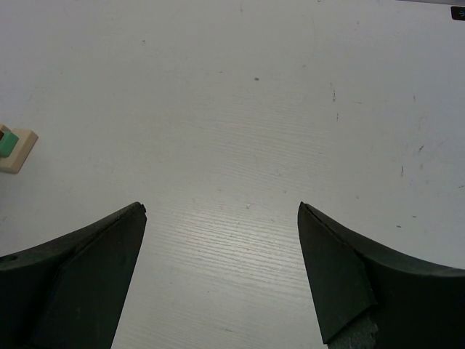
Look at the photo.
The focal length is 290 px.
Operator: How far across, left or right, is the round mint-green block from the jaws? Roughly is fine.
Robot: 0.29 m to the left
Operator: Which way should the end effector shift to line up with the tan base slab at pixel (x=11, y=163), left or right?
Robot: Left
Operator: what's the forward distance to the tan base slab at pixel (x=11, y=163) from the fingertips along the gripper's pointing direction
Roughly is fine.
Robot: 0.16 m
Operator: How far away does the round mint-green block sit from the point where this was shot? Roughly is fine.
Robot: 0.37 m
